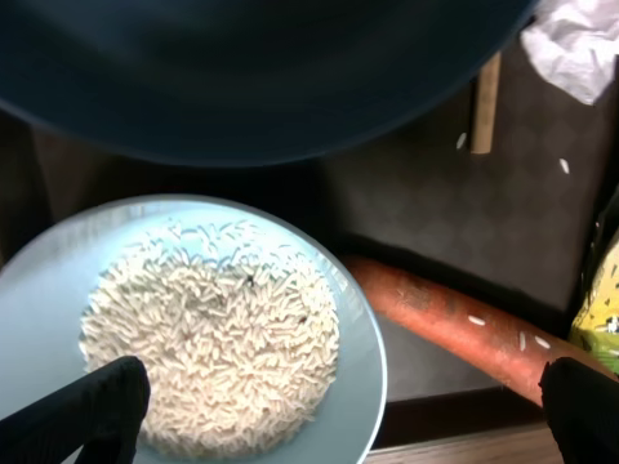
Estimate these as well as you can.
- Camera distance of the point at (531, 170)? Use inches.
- About 6.4 in
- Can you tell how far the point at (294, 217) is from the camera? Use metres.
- About 0.163 m
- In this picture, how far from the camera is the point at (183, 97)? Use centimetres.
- About 13.9 cm
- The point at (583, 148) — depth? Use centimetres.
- About 16.0 cm
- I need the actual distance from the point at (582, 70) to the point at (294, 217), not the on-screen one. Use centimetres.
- About 12.0 cm
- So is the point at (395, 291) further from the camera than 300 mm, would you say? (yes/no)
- No
